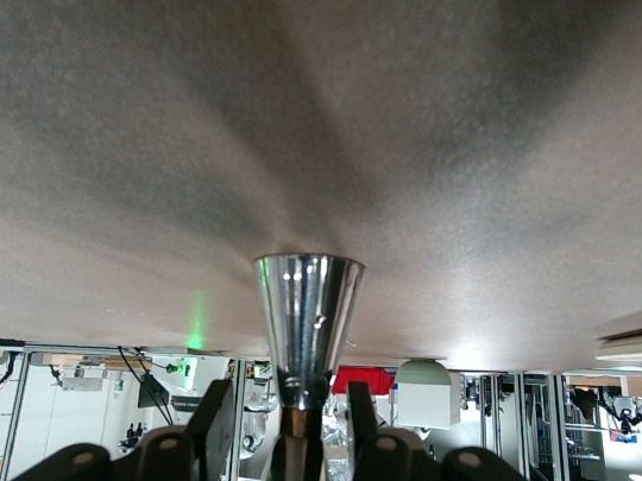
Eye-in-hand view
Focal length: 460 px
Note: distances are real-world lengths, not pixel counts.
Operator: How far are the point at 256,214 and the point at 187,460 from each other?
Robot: ~6.1 cm.
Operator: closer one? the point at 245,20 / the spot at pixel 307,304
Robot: The point at 245,20.
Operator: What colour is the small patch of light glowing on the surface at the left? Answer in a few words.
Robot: Bright green
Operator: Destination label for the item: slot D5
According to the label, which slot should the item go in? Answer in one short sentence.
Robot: The item should go in slot D5.
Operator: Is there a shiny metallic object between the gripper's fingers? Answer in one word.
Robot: Yes
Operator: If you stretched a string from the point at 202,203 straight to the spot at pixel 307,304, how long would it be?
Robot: ~5.7 cm.
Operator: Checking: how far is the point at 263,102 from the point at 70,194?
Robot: ~6.1 cm.
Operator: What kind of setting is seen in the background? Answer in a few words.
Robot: A lab or workshop
